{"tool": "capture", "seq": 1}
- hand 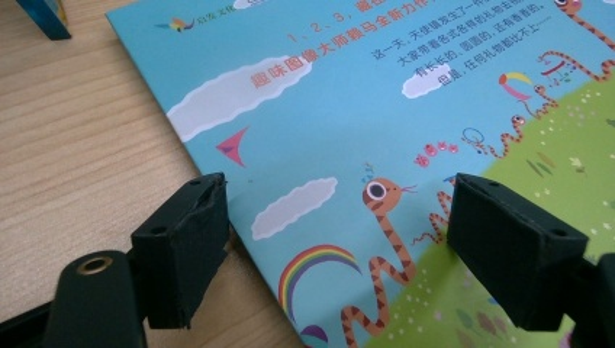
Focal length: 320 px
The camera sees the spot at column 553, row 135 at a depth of 0.120 m.
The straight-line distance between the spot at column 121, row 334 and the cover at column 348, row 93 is 0.095 m.
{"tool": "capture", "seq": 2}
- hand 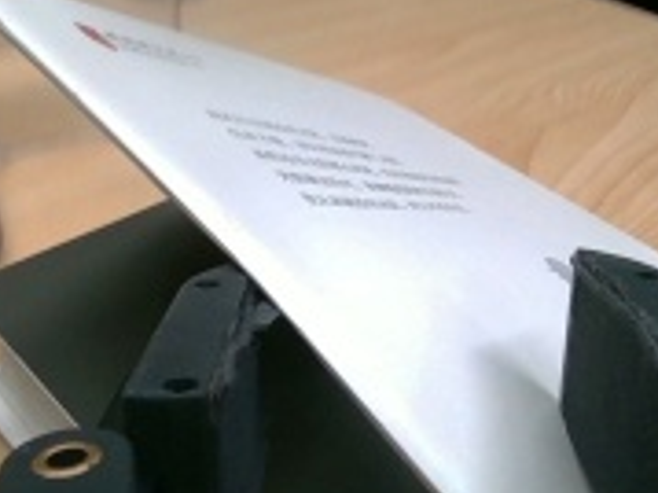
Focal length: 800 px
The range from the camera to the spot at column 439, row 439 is 0.083 m.
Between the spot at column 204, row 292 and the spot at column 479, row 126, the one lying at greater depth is the spot at column 479, row 126.
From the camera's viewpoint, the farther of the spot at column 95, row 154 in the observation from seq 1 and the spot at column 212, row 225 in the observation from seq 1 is the spot at column 95, row 154 in the observation from seq 1.
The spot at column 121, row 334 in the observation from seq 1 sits 0.045 m from the camera.
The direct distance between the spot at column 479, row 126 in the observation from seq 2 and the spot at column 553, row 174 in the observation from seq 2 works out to 0.047 m.
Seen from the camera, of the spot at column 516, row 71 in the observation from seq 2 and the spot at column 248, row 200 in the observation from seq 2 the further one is the spot at column 516, row 71 in the observation from seq 2.
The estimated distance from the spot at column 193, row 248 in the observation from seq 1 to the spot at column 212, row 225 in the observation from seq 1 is 0.010 m.
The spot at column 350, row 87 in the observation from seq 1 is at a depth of 0.116 m.
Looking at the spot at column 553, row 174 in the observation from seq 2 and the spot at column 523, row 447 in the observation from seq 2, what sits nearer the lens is the spot at column 523, row 447 in the observation from seq 2.
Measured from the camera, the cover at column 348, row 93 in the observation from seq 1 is 0.112 m away.
